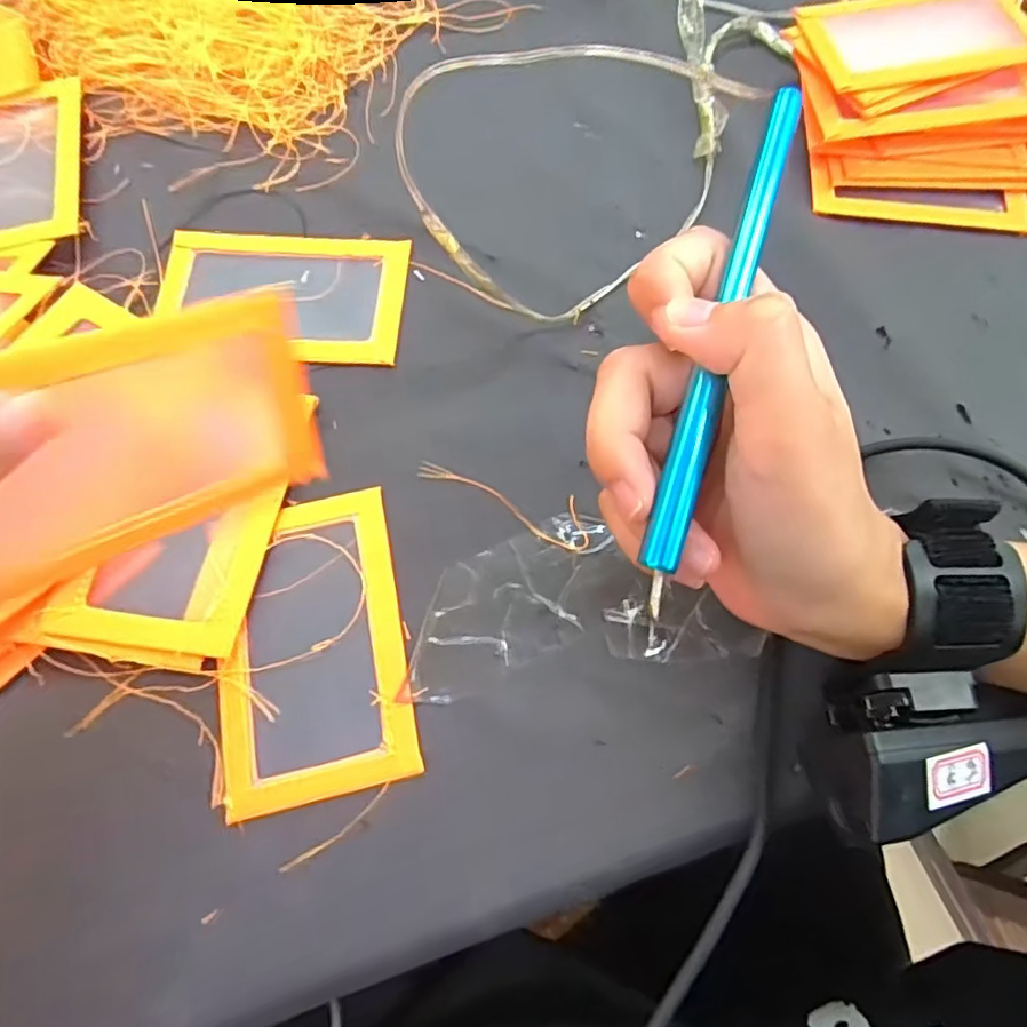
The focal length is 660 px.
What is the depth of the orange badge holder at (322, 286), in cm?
28.4
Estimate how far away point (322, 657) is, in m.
0.231
